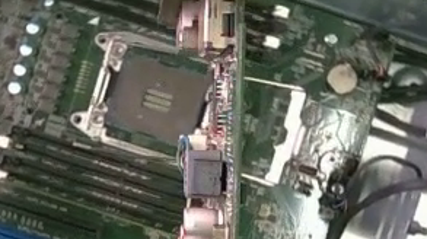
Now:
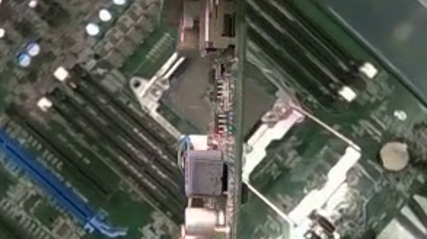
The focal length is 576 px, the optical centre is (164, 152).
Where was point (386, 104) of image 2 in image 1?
[314, 34]
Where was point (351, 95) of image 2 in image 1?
[276, 41]
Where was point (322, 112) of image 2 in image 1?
[258, 68]
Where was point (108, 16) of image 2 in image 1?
[23, 70]
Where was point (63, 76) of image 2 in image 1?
[6, 143]
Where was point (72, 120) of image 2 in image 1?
[32, 179]
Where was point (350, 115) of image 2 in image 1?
[285, 60]
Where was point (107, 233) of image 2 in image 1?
out of view
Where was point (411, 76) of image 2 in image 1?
out of view
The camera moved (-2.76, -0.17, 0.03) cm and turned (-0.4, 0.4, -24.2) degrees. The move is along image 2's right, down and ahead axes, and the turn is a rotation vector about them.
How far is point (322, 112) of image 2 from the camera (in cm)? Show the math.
Match in image 1: (258, 68)
Lens distortion: small
With the camera's turn undone = (258, 68) rotated by (0.4, -0.4, 24.2) degrees = (281, 109)
Shift in x = 281 - 322 = -41 px
Pixels from centre = 281 - 164 = 117 px
Depth = (focal length * move right - pixels from centre * move ahead) / shift = (576 * (-2.76) - 117 * 0.03) / (-41) = (-1589.76 - 3.51) / (-41) = -1593.27 / (-41) = 38.9 cm
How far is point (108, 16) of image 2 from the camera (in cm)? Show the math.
Match in image 1: (23, 70)
Lens distortion: small
With the camera's turn undone = (23, 70) rotated by (0.4, -0.4, 24.2) degrees = (66, 14)
Shift in x = 66 - 108 = -42 px
Pixels from centre = 66 - 164 = -98 px
Depth = (focal length * move right - pixels from centre * move ahead) / shift = (576 * (-2.76) - (-98) * 0.03) / (-42) = (-1589.76 - (-2.94)) / (-42) = -1586.82 / (-42) = 37.8 cm
